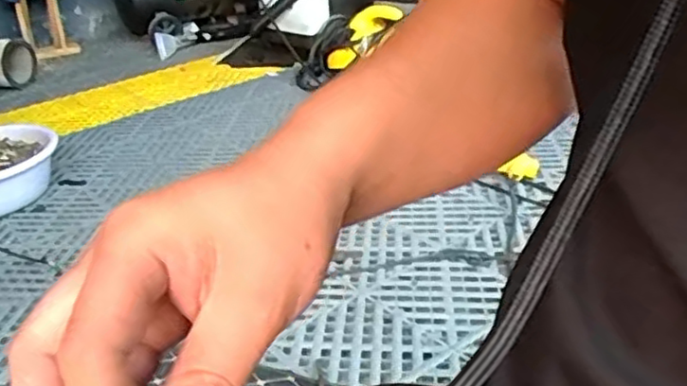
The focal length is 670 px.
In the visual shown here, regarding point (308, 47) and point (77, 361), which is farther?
point (308, 47)

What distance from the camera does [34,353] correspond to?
21.3 centimetres

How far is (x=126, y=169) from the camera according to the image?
1.728m

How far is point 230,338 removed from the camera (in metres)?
0.223

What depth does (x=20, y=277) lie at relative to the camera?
1.289 m

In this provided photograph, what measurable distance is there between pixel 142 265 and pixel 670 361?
15.6 cm

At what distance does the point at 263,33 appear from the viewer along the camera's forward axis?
250.1 centimetres

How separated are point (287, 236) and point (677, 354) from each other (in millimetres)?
123

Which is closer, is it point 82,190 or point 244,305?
point 244,305

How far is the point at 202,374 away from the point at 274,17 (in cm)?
239.5

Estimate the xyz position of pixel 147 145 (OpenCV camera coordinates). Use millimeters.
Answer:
(-564, -137, 1883)

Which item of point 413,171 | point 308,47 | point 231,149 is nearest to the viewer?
point 413,171

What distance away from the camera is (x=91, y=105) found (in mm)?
2324

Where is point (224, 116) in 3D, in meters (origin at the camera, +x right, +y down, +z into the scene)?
(-0.370, -0.236, 2.047)

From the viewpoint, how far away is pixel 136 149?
186.4 centimetres

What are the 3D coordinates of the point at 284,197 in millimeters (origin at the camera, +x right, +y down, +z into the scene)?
(-22, 1, 245)

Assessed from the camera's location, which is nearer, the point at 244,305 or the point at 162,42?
the point at 244,305

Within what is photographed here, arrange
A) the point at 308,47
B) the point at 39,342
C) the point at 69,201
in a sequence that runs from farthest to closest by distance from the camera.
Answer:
the point at 308,47
the point at 69,201
the point at 39,342

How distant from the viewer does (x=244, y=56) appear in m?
2.717

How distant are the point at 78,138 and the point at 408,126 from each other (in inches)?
75.30

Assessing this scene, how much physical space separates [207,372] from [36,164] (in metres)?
1.500

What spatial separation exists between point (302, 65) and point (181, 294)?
2.204 metres

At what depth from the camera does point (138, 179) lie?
5.439 feet
